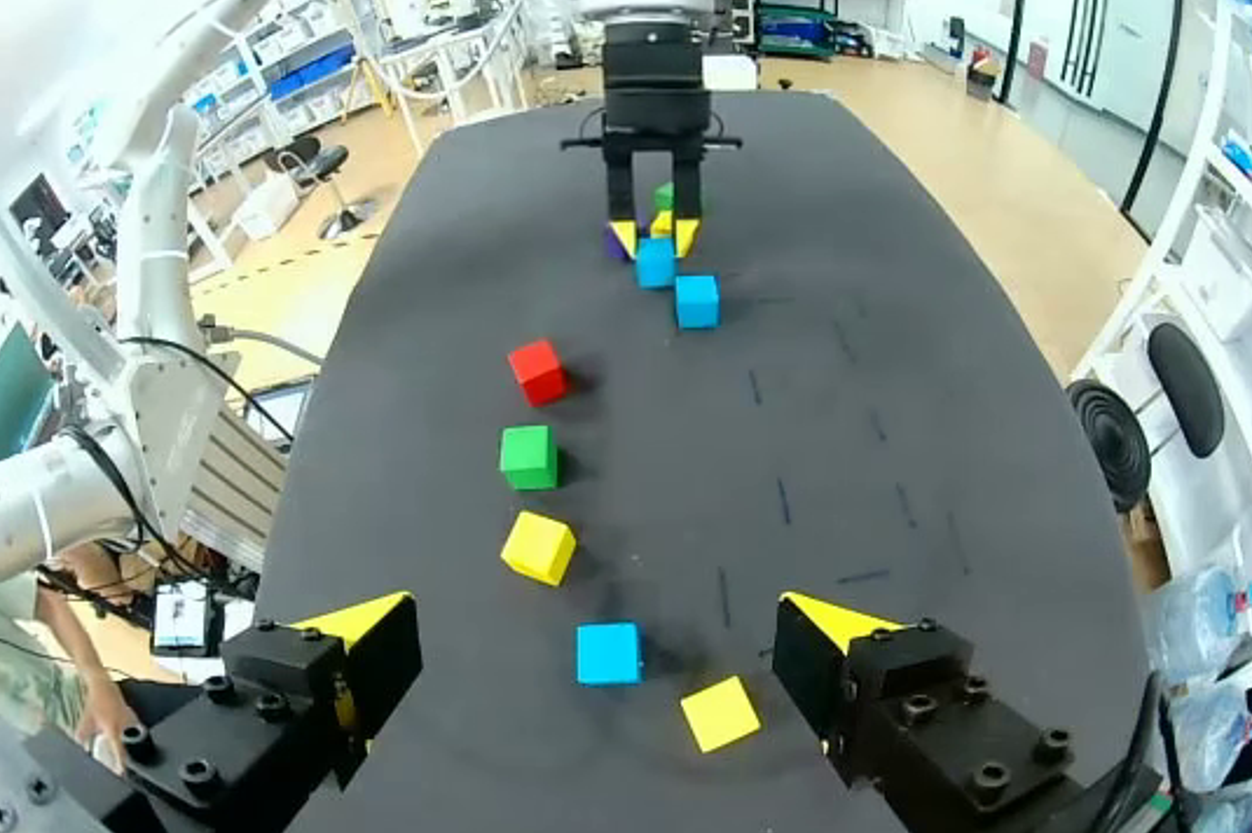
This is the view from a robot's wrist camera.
the depth move for the blue cube at x=607, y=644 to reach the red cube at x=534, y=363, relative to the camera, is farther
Sliding the blue cube at x=607, y=644 over to the red cube at x=534, y=363 would move it in the image in this vertical direction: up.
To get the red cube at x=534, y=363 to the position of the yellow cube at x=539, y=548, move it in camera terms 1.4 centimeters right, 11.1 centimeters down and 7.5 centimeters back.
